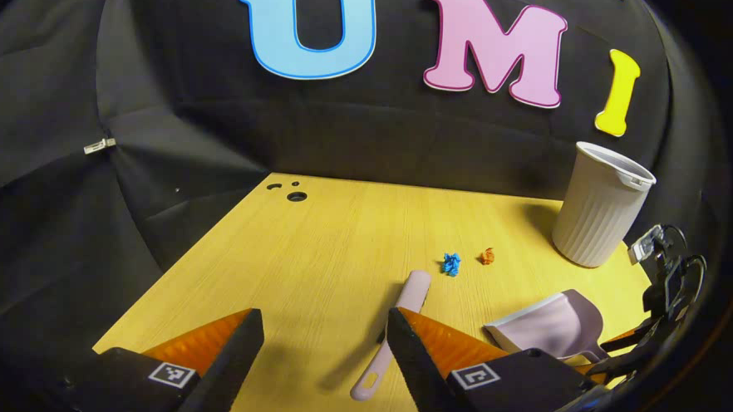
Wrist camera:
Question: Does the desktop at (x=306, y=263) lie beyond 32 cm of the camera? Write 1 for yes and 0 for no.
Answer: 1

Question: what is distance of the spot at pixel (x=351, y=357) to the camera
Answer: 30.5 cm

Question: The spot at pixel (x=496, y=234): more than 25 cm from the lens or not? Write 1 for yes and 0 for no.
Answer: 1

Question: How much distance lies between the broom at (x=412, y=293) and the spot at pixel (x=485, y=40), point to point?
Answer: 59.4 cm

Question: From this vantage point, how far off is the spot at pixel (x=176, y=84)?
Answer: 49.7 cm

